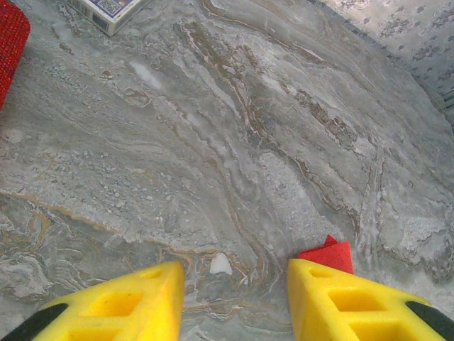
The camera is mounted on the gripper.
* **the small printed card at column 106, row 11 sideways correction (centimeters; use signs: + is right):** -11
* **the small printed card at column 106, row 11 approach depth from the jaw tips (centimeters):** 19
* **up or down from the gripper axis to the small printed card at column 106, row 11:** up
